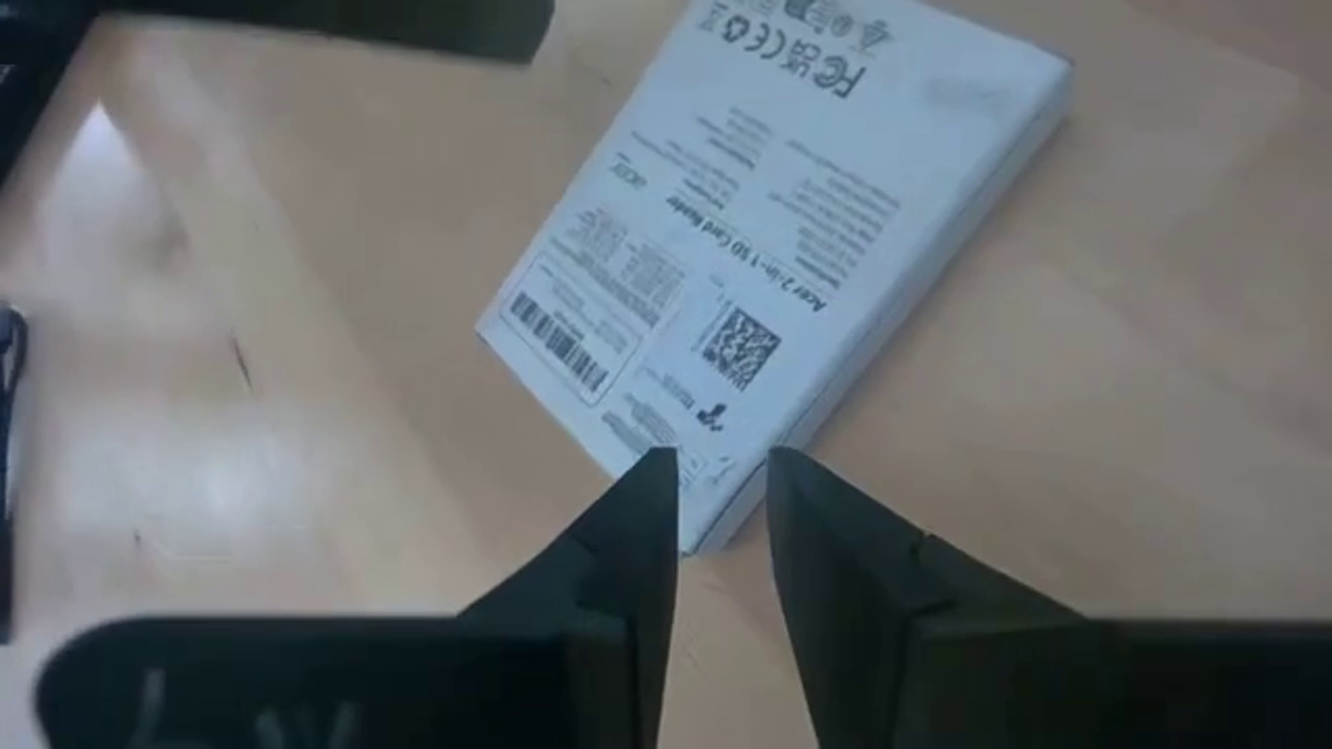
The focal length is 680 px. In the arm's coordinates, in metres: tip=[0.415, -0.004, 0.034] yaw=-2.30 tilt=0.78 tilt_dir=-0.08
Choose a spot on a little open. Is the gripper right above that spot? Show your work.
Little open: at (721, 489)
Where the gripper would land: (810, 497)
Error right in the image ≈ -0.013 m
Error up in the image ≈ 0.001 m
Image right, in the arm's axes = (cos(yaw), sin(yaw)) = (cos(-2.30), sin(-2.30)) = (-0.666, -0.746)
Image up, in the arm's axes = (-sin(yaw), cos(yaw)) = (0.746, -0.666)
Move = error right × image right + error up × image up = -0.013 × (-0.666, -0.746) + 0.001 × (0.746, -0.666) = (0.009, 0.009) m
New position = tip + move = (0.415, -0.004) + (0.009, 0.009) = (0.424, 0.005) m
Length of the move = √(0.009² + 0.009²) = 0.013 m
Lined up (within 0.02 m)? 0.013 < 0.02, so yes
